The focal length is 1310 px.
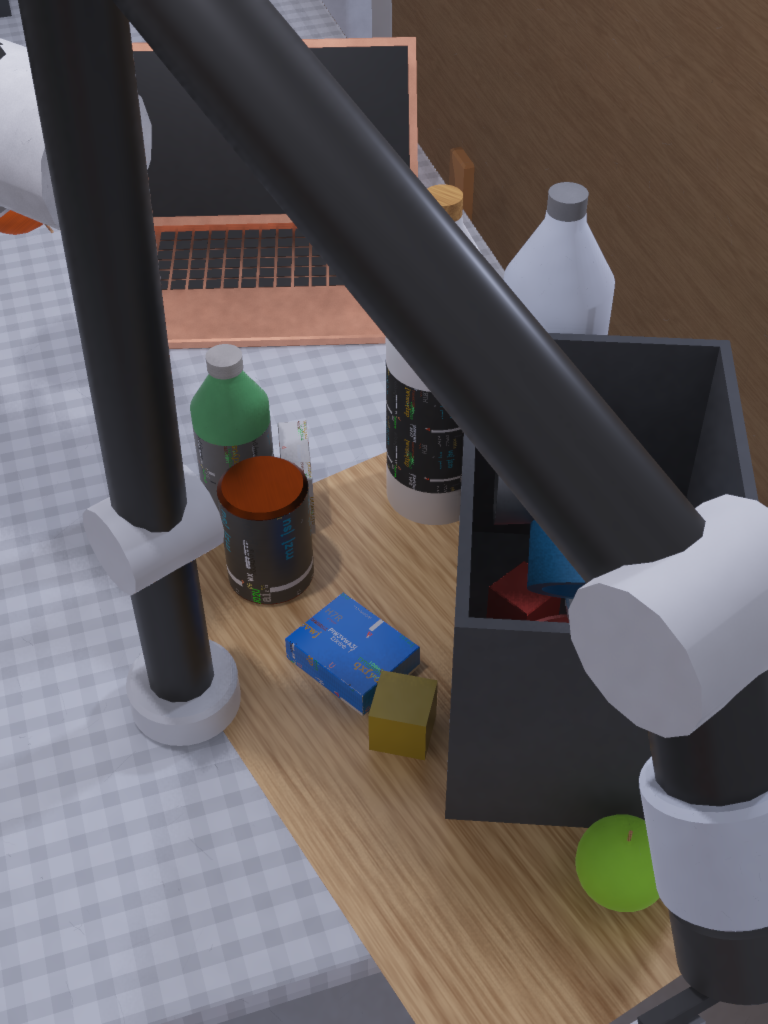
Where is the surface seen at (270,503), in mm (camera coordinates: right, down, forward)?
(-90, -7, 1038)

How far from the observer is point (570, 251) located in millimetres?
996

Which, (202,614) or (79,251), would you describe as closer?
(79,251)

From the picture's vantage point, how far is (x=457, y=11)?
2.096m

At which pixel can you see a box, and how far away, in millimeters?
[350,651], 1039 millimeters

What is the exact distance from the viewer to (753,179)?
1374 mm

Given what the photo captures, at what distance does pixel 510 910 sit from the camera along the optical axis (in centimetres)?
91.0

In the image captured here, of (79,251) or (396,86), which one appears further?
(396,86)

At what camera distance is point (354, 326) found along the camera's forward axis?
136.1cm

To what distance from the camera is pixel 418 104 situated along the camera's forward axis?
94.30 inches

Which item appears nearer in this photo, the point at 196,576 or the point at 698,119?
the point at 196,576

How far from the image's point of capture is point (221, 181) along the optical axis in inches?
58.47

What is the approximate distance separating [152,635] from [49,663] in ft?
0.551

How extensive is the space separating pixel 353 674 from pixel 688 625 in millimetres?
587

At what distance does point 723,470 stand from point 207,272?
68.3 cm

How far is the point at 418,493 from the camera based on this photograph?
3.771ft

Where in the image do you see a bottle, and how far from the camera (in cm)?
[228,417], 108.1 cm

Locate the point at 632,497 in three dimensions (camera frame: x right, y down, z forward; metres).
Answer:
(0.091, -0.005, 0.481)

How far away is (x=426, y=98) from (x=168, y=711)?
164.0 cm
